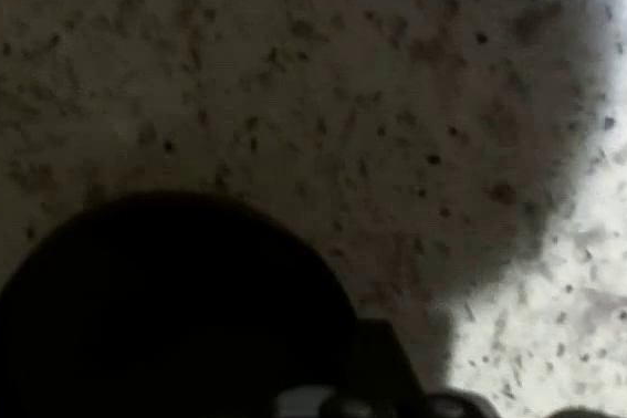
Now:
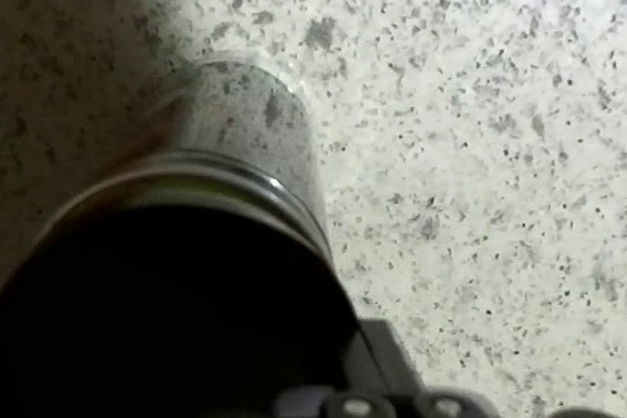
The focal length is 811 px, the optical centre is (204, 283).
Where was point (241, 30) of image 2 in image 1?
out of view
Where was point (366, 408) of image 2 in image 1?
on the gripper
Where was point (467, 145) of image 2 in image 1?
out of view
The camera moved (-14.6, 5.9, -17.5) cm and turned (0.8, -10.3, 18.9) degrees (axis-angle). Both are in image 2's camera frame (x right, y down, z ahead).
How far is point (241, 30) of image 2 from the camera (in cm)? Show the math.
Same point in image 1: out of view, so can't triangulate
Estimated depth ≈ 36.5 cm
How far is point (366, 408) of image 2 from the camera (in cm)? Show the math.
Same point in image 1: it moves with the camera, so can't triangulate
Estimated depth ≈ 12.8 cm
